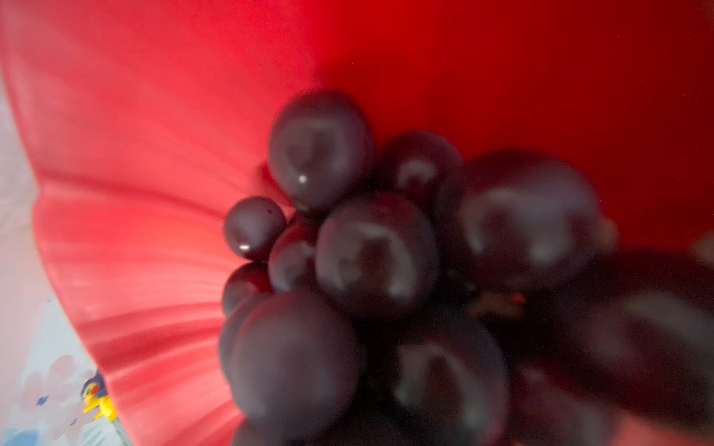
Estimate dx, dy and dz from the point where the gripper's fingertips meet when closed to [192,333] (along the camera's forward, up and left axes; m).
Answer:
(0.033, -0.002, 0.073)

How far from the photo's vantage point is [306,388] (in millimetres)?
48

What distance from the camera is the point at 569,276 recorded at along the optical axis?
0.05 meters

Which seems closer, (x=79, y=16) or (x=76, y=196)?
(x=79, y=16)

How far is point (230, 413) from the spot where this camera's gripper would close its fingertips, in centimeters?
8.9

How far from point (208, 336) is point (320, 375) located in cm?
10.7

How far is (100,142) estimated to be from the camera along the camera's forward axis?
0.08 m

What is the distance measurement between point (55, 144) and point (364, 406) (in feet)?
0.38

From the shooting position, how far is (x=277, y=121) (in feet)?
0.22

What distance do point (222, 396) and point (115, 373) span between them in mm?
52

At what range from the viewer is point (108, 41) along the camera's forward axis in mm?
69

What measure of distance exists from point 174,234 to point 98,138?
0.04 m

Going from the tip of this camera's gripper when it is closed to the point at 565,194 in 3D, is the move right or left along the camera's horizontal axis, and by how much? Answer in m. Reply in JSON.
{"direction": "right", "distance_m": 0.044}

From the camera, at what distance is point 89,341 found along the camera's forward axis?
4.20 inches

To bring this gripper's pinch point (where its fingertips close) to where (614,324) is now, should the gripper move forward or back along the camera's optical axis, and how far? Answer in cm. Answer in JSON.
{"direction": "back", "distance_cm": 5.0}

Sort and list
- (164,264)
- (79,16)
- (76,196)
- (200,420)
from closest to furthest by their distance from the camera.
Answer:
1. (79,16)
2. (76,196)
3. (164,264)
4. (200,420)

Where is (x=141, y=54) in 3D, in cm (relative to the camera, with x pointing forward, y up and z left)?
(7.3, 4.6, 5.7)

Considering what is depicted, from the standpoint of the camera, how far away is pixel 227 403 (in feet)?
0.46

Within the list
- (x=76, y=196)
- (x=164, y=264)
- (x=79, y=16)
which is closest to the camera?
(x=79, y=16)

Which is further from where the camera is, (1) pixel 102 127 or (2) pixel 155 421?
(2) pixel 155 421

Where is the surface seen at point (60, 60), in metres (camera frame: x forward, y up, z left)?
(0.068, 0.042, 0.076)

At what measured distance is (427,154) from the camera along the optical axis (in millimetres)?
68

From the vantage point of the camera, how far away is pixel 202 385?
5.32 inches

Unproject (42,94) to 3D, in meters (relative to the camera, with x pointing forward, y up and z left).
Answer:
(0.071, 0.035, 0.083)

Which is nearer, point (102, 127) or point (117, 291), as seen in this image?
point (102, 127)

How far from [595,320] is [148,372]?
0.547 feet

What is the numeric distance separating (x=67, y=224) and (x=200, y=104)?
66mm
